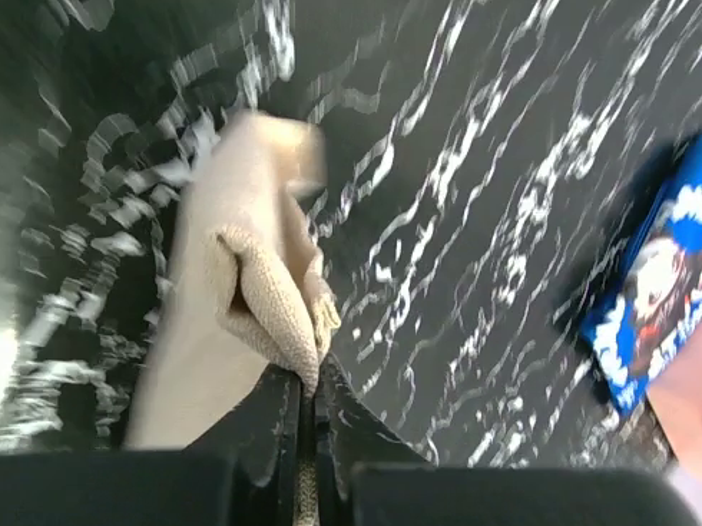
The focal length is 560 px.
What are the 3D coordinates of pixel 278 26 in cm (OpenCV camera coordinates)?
(-4.1, -13.3, 31.8)

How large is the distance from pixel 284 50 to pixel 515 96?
0.657 ft

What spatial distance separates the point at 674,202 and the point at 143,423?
1.738ft

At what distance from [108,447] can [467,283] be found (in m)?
0.298

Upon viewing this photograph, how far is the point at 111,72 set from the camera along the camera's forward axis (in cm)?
27.5

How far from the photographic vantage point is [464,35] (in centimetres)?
39.6

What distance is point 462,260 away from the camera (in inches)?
17.96

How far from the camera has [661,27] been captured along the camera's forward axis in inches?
20.55

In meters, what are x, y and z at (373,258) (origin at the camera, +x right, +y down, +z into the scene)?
(0.015, -0.003, 0.403)

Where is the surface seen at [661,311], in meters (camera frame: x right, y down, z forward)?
(0.326, 0.052, 0.601)

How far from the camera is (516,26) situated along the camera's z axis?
422 mm

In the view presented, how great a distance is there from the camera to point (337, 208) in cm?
37.4

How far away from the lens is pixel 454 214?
438 millimetres

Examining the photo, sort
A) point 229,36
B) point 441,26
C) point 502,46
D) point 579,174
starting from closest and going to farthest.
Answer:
point 229,36 < point 441,26 < point 502,46 < point 579,174

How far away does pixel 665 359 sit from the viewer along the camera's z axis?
0.668 meters

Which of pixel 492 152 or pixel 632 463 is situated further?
pixel 632 463

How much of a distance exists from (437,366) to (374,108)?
223 millimetres

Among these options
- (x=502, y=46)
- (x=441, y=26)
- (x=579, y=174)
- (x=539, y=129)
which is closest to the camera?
(x=441, y=26)

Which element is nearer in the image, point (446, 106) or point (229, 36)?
point (229, 36)

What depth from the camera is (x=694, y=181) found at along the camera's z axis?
57.4 cm

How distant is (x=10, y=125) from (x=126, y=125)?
54mm

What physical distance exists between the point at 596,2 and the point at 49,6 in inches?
15.97

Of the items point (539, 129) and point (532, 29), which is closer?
point (532, 29)
